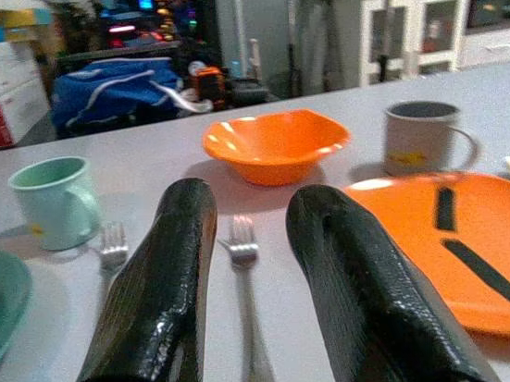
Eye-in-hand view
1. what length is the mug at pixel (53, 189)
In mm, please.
About 100 mm
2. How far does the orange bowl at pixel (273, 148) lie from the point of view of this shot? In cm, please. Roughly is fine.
About 53 cm
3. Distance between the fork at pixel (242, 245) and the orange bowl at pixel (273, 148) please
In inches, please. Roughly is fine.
About 9 in
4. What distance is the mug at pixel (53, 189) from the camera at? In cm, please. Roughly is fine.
About 35 cm
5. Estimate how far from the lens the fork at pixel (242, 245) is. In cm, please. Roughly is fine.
About 35 cm
